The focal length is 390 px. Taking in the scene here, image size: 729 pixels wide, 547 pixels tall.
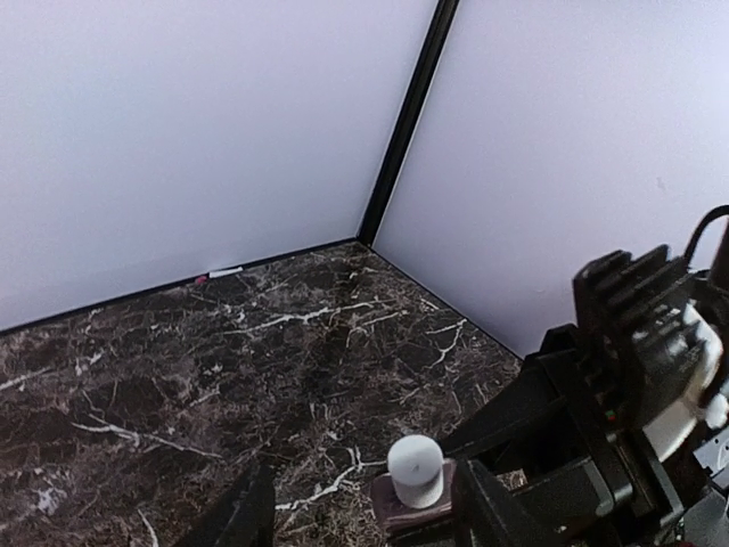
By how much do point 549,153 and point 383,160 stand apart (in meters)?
0.360

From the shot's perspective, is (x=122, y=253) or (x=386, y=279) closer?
(x=122, y=253)

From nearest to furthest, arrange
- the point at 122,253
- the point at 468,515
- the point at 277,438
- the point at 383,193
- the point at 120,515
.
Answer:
the point at 468,515
the point at 120,515
the point at 277,438
the point at 122,253
the point at 383,193

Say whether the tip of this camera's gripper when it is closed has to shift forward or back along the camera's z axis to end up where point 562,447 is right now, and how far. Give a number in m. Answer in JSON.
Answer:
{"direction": "forward", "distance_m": 0.040}

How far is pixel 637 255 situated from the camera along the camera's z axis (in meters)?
0.543

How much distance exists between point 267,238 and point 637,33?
30.04 inches

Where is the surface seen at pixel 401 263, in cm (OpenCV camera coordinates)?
(10.7, -2.7, 90.5)

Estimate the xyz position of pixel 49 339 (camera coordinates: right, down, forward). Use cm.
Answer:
(-39.3, 8.2, 39.2)

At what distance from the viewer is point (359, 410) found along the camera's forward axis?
0.473 metres

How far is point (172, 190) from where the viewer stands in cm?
51.1

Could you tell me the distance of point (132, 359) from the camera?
16.69 inches

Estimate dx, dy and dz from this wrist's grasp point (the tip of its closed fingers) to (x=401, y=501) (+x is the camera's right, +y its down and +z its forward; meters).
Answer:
(0.013, 0.023, 0.025)

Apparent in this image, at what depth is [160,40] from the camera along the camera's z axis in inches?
14.66

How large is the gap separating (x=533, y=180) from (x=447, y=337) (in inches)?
12.85

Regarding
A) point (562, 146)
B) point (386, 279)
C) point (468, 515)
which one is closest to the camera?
point (468, 515)

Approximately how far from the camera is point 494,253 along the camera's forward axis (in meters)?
0.737

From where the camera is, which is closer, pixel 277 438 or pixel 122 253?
pixel 277 438

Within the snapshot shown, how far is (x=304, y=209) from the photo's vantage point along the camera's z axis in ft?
2.435

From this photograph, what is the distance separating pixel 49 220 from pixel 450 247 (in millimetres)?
720

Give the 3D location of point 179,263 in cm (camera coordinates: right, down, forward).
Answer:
(-28.3, -1.9, 58.8)

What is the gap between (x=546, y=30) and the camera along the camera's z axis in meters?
0.551

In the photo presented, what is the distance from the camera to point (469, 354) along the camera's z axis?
0.634 m

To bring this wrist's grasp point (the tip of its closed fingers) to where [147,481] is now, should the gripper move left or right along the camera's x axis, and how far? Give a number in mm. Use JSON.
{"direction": "left", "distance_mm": 206}

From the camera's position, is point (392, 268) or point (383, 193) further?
point (383, 193)

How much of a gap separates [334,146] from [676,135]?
0.608 metres

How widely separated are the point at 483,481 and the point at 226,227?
2.007 ft

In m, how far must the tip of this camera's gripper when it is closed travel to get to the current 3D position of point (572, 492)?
0.076
